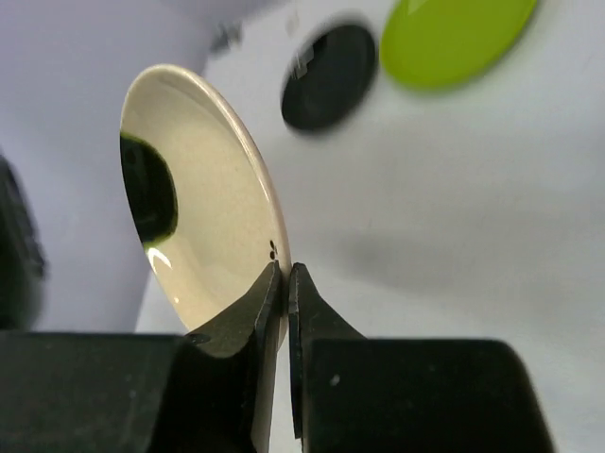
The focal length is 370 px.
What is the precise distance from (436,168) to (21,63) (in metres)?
0.663

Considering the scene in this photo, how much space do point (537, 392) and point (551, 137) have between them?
18.2 cm

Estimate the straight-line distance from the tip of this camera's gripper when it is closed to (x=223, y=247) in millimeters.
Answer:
61

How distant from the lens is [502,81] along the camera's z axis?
12.24 inches

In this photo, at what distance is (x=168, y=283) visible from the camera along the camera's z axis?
232 mm

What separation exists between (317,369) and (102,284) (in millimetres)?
782

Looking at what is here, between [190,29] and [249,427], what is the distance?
0.867 m

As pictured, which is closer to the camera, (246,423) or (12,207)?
(246,423)

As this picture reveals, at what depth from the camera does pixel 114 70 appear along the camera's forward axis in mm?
680

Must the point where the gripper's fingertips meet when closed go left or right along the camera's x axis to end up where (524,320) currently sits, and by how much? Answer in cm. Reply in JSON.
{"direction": "right", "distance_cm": 16.2}

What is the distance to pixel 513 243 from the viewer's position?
0.275 metres

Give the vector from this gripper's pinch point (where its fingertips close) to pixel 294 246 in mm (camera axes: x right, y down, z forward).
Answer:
(-4, 1, 295)

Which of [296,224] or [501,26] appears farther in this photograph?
[296,224]

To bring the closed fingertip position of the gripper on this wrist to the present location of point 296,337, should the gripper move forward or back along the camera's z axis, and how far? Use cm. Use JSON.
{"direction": "back", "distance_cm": 7.1}

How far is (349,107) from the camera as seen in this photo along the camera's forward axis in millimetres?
419

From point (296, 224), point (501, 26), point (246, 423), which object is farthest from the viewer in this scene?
point (296, 224)

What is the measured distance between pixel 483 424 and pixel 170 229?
8.55 inches

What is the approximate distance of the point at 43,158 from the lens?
2.045 feet

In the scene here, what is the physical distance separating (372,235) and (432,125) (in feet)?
0.388

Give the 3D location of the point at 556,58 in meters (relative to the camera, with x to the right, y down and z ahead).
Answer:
(0.197, -0.135, 0.285)

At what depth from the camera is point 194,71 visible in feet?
2.560

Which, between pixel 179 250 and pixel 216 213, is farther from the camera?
pixel 179 250

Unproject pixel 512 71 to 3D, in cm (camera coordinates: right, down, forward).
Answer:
(17.6, -13.5, 30.6)

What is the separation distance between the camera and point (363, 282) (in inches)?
14.26

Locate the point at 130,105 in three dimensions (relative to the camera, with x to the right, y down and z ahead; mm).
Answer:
(-89, -66, 190)

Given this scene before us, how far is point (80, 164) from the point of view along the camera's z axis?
660mm

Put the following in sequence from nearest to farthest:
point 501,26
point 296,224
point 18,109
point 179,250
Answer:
point 179,250 < point 501,26 < point 296,224 < point 18,109
